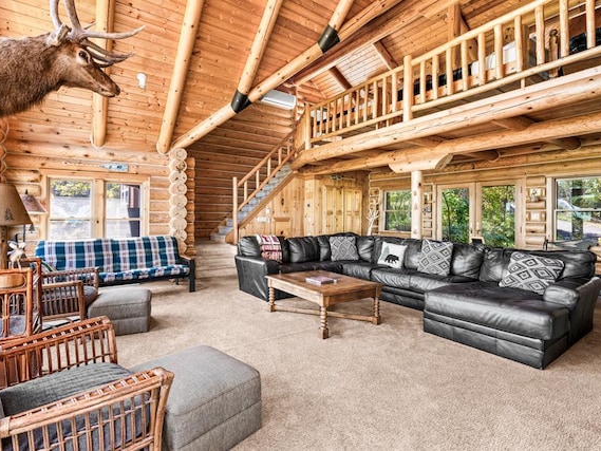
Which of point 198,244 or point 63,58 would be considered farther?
point 198,244

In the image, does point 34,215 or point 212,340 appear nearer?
point 212,340

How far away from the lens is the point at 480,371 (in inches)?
103

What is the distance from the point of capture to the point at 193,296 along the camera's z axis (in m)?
5.19

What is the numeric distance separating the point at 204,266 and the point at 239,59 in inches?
149

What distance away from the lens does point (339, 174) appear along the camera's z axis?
8.68 meters

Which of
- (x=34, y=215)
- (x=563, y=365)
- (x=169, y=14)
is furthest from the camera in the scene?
(x=34, y=215)

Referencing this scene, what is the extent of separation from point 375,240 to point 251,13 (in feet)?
12.7

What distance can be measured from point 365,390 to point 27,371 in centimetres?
193

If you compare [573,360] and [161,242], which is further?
[161,242]

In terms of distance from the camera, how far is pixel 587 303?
316 centimetres

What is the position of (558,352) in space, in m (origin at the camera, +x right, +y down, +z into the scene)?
(2.17, 1.07, 2.82)

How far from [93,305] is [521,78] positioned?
16.7 feet

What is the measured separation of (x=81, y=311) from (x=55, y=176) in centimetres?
351

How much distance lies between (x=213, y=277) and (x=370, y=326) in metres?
3.90

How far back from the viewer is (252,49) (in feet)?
15.8

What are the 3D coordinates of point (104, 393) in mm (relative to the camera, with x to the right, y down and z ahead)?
(-651, 558, 1157)

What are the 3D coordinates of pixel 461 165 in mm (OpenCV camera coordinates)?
(3338, -1249, 7003)

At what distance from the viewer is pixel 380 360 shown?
9.18ft

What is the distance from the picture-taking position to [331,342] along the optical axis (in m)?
3.23

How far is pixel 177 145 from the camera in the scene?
20.8ft

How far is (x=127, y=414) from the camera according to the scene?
4.14ft

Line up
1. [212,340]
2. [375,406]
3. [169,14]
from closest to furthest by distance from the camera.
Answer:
[375,406] → [212,340] → [169,14]
